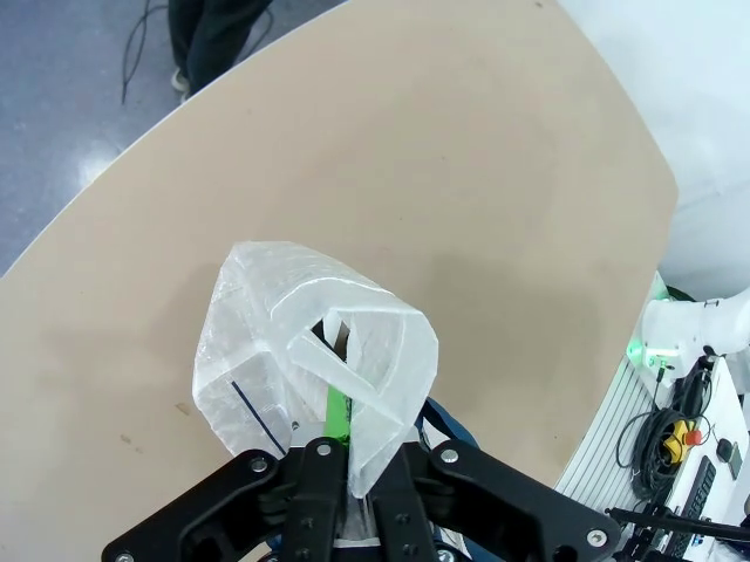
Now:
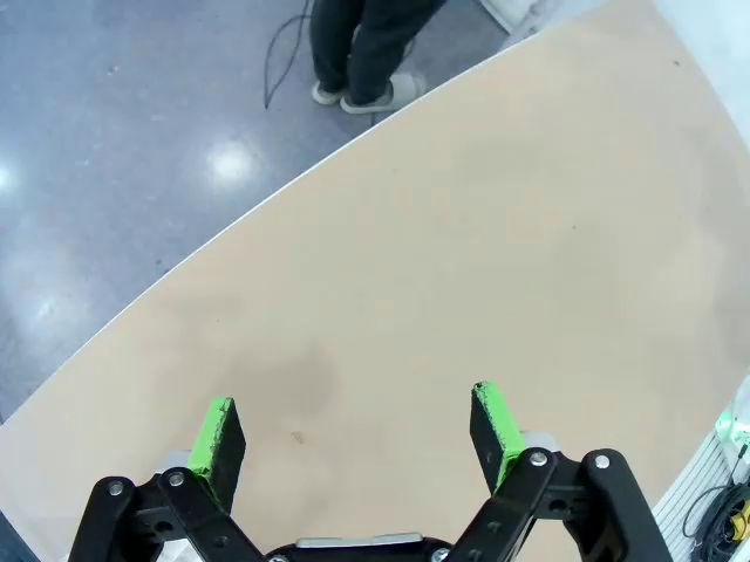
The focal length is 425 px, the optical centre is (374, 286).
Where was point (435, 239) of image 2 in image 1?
[300, 177]
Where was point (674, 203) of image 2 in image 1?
[547, 129]
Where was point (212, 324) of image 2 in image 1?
[74, 298]
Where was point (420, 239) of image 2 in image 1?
[284, 178]
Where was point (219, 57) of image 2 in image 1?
[79, 57]
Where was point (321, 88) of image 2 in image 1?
[181, 75]
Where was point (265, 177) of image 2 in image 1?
hidden
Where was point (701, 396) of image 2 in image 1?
[606, 316]
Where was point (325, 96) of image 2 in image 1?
[184, 83]
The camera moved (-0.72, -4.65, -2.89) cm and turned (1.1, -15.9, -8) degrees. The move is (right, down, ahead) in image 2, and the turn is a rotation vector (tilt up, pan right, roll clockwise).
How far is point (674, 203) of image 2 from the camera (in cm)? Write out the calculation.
In image 1: (547, 129)
Lens distortion: too large to triangulate
Depth ≈ 44.8 cm
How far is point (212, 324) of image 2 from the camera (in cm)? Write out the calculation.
In image 1: (74, 298)
Lens distortion: too large to triangulate
Depth ≈ 36.2 cm
